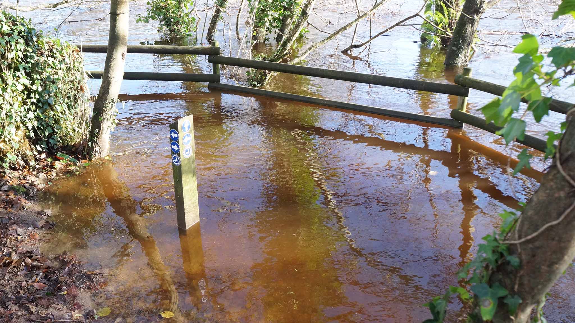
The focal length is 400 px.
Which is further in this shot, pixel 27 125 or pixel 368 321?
pixel 27 125

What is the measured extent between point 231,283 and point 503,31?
1172cm

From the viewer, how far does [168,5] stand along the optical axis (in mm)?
15516

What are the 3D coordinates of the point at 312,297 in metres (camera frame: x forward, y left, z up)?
(3.36, -0.21, -1.15)

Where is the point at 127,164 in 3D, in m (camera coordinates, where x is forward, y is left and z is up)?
(5.77, 2.30, -0.04)

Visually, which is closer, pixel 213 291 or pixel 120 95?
pixel 213 291

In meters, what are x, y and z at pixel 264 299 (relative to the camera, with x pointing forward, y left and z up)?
(3.34, 0.19, -1.16)

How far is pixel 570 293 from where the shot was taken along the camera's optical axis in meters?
3.39

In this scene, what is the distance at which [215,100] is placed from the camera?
8984mm

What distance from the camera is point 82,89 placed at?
5840 millimetres

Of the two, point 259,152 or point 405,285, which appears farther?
point 259,152

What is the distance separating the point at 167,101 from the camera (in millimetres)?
8852

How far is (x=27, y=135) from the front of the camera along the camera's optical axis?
17.8 feet

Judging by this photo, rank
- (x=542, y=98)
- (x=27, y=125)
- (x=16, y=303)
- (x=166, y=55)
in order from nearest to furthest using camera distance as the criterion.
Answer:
(x=542, y=98)
(x=16, y=303)
(x=27, y=125)
(x=166, y=55)

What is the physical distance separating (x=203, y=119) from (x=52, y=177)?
9.82 ft

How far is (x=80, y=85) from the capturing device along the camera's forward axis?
5820 mm

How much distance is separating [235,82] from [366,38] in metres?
8.20

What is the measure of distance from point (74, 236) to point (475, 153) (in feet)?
18.7

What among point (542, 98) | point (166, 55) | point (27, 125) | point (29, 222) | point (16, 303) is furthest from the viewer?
point (166, 55)

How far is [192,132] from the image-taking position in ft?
13.0

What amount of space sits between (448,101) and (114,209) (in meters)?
7.54

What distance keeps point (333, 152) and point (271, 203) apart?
6.13ft

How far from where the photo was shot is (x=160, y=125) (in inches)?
288
